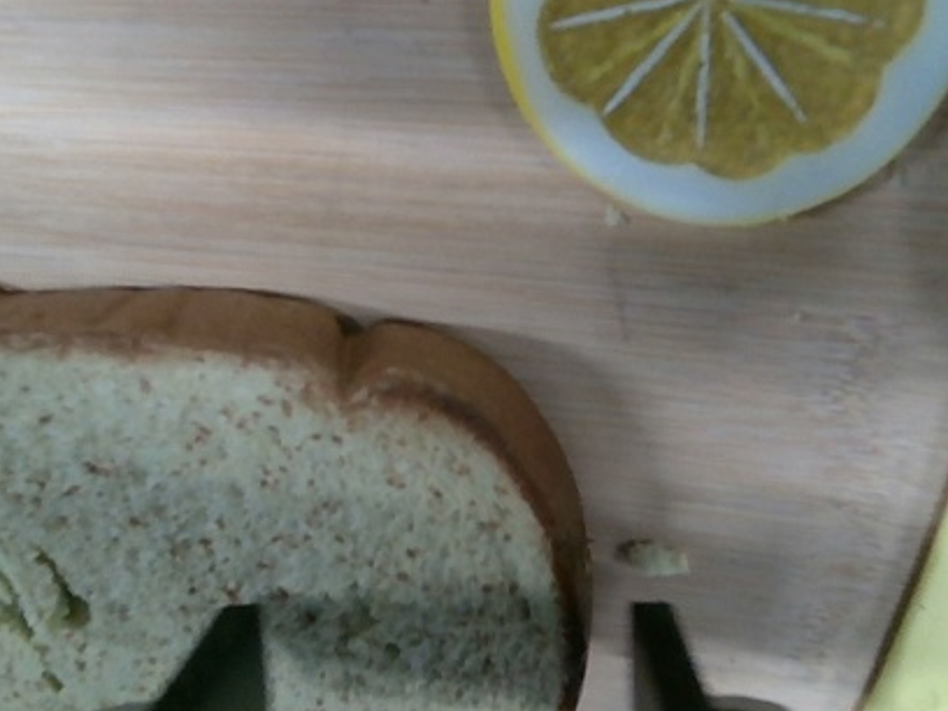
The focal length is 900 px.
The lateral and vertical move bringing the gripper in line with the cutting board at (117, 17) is 46 millimetres to the left and 106 millimetres up.
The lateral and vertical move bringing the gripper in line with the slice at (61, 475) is 65 millimetres to the left and 33 millimetres up.
